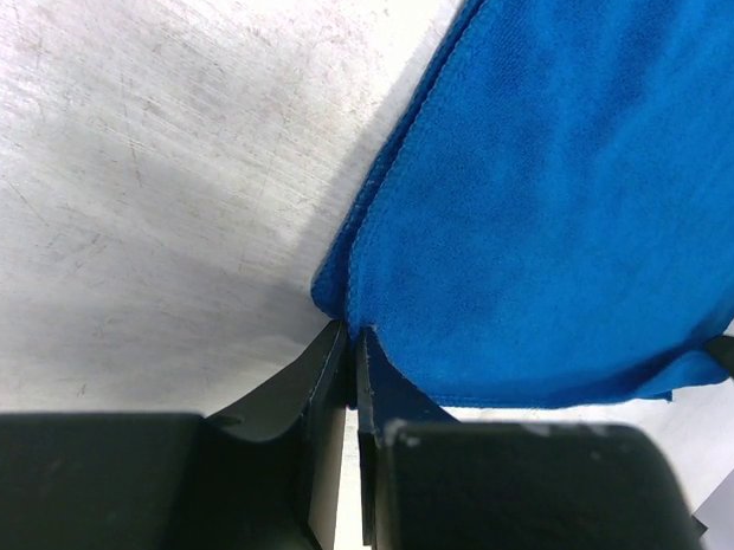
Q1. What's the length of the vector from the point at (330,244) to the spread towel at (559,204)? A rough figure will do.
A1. 88 millimetres.

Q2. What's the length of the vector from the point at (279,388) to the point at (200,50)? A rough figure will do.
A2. 74 millimetres.

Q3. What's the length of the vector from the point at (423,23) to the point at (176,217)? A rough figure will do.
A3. 81 millimetres.

